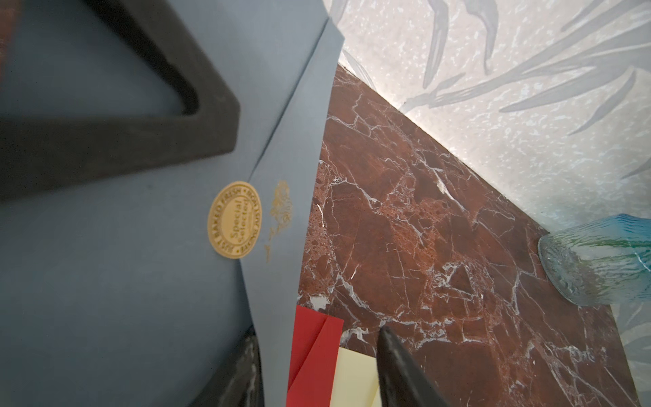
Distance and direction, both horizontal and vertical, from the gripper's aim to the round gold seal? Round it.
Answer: 3 cm to the left, 5 cm up
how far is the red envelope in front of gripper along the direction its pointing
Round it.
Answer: 8 cm
